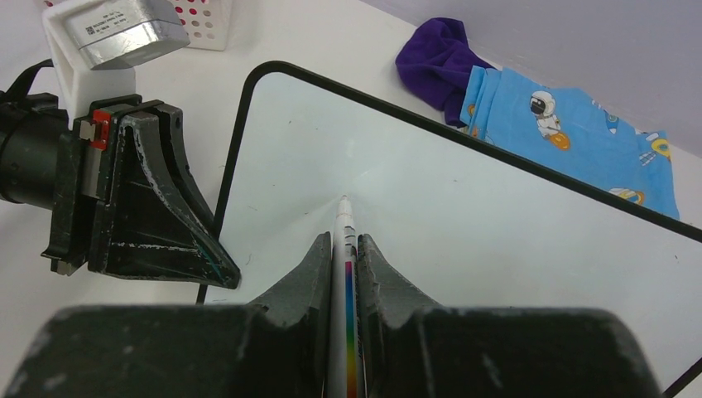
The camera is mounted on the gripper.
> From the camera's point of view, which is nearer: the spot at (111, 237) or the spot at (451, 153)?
The spot at (451, 153)
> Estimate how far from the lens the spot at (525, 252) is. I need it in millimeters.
Approx. 192 millimeters
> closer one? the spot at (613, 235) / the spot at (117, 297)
The spot at (613, 235)
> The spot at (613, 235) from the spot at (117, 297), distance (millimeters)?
Approx. 348 millimeters
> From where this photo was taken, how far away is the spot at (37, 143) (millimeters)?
Approx. 196 millimeters
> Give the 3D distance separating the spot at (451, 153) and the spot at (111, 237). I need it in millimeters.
Approx. 200 millimeters
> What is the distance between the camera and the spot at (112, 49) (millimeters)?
Approx. 180 millimeters
